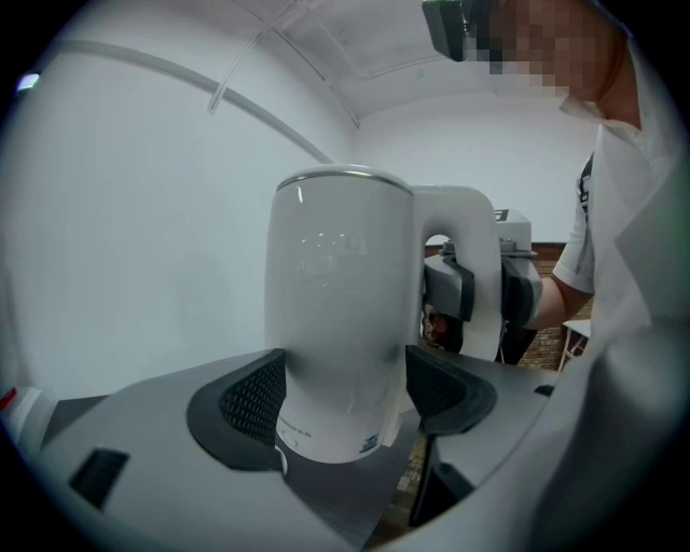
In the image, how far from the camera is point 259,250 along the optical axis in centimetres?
78.3

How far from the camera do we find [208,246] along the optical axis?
57.1 centimetres

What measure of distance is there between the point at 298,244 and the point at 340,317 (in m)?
0.044

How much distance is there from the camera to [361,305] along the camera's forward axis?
0.270ft

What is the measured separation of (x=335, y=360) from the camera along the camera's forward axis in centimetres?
8.3

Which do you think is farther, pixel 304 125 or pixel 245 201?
pixel 304 125

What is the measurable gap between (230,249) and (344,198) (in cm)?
77.9

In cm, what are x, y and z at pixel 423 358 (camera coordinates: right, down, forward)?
(3.8, 4.2, 6.9)

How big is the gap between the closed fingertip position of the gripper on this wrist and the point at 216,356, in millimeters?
816

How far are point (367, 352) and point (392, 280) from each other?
0.042 metres

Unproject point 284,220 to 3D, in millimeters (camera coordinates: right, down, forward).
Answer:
(-34, -29, 87)

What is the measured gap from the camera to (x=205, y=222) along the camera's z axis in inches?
21.66

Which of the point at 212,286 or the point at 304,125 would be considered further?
the point at 304,125

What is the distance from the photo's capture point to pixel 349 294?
0.081 meters

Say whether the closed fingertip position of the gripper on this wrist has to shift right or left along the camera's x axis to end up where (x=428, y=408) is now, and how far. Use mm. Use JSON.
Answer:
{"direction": "right", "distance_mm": 32}

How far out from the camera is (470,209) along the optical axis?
0.309 ft

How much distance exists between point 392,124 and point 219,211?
6.104ft

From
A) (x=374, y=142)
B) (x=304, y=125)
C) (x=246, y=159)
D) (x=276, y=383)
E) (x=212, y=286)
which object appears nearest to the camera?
(x=276, y=383)

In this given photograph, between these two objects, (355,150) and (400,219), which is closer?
(400,219)

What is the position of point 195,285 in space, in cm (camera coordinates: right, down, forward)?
(-60.2, 5.5, 52.7)

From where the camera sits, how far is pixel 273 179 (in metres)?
0.823

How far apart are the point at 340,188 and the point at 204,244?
2.474ft

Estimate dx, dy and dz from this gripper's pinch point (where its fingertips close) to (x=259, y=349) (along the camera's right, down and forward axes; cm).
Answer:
(-46.1, 36.5, 65.7)

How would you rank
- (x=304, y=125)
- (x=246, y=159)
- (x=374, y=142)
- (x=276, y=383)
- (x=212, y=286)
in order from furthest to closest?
(x=374, y=142) > (x=304, y=125) > (x=246, y=159) > (x=212, y=286) > (x=276, y=383)

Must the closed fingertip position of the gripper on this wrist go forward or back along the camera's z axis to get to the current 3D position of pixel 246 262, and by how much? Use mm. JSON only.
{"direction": "forward", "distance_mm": 615}

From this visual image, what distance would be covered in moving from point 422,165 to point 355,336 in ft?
5.579

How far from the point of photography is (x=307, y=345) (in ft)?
0.274
